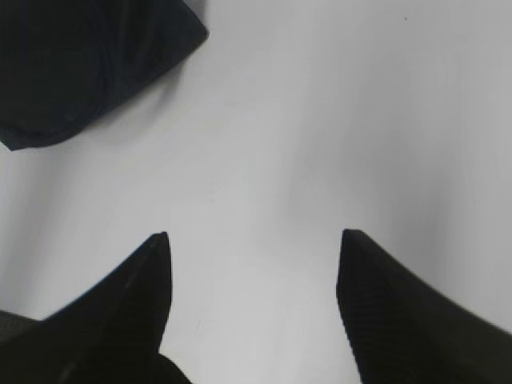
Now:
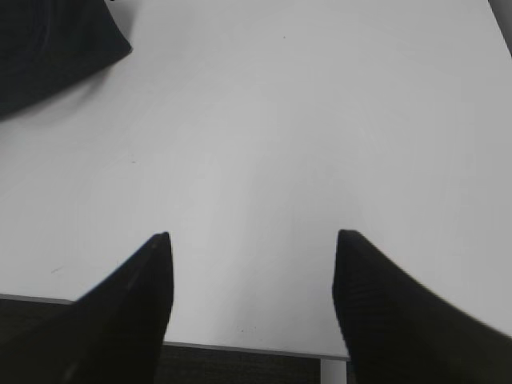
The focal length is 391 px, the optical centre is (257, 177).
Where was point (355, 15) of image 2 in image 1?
out of view
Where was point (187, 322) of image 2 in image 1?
out of view
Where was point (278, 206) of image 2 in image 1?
hidden
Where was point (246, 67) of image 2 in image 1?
[346, 69]
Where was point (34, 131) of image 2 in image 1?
[109, 149]
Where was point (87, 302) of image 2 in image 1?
on the gripper
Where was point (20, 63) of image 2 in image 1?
[87, 94]
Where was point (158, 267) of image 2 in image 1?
on the gripper
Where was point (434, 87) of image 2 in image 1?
out of view
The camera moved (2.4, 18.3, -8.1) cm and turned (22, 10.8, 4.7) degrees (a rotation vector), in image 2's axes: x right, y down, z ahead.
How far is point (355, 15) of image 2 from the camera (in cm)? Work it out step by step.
In image 1: out of view, so can't triangulate
Estimated depth ≈ 55.4 cm
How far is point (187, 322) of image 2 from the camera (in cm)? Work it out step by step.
In image 1: out of view, so can't triangulate
Estimated depth ≈ 32.3 cm
